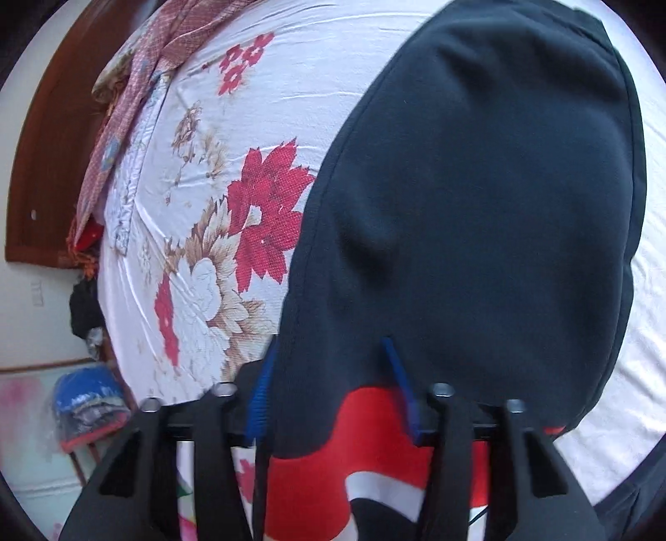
Q1. Estimate the camera's range to the point at (524, 265). A rough figure will do.
A1. 4in.

Q2. When you look at this picture and think about how far things are from the camera, which would you say is nearer, the point at (343, 249) or the point at (248, 118)?
A2. The point at (343, 249).

Q3. Need the closer of the point at (480, 217) and the point at (165, 310) to the camera.
A3. The point at (480, 217).

